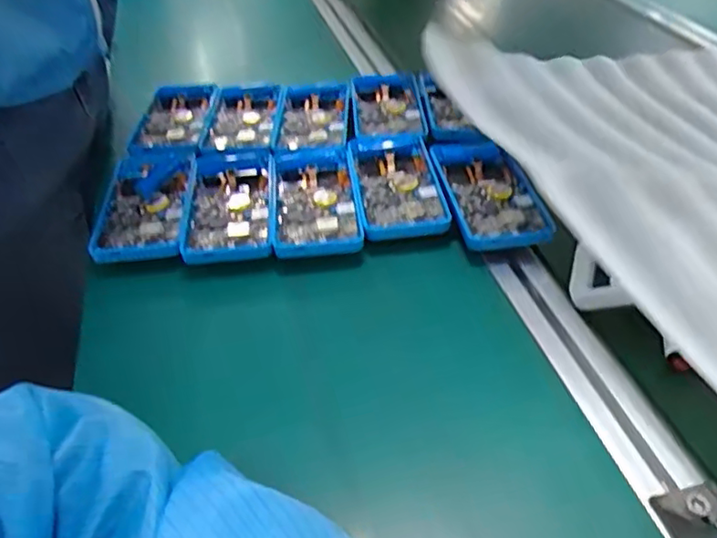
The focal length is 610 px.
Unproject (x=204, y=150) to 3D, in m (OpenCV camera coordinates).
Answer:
(-0.143, -0.110, 0.567)

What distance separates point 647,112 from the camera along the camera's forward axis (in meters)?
0.580

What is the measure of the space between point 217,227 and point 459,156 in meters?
0.222

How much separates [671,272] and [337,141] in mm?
311

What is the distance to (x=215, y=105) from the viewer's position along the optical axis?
664mm

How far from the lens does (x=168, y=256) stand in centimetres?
46.9

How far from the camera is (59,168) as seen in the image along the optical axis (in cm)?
57.6

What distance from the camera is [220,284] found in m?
0.457

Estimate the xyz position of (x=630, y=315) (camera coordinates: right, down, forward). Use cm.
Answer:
(18.6, 3.2, 41.4)

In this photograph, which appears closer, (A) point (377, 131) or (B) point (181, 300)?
(B) point (181, 300)

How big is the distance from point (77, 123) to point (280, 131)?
190 millimetres

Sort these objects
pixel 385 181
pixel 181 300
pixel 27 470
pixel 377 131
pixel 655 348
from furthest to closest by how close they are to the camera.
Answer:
pixel 377 131
pixel 385 181
pixel 181 300
pixel 655 348
pixel 27 470

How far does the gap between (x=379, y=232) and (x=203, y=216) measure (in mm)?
144

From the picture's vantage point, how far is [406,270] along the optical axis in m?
0.469

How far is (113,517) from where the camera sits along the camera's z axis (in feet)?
0.787

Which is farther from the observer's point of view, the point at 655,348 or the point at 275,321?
the point at 275,321

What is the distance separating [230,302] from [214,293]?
1.4 centimetres

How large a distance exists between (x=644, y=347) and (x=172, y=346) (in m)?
0.333

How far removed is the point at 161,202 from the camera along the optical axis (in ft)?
1.672

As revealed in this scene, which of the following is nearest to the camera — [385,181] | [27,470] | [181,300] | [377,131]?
[27,470]

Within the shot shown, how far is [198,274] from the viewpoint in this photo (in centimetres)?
47.0

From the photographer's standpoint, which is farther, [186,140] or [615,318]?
[186,140]

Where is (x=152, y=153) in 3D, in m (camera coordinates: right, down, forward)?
(-0.191, -0.107, 0.563)
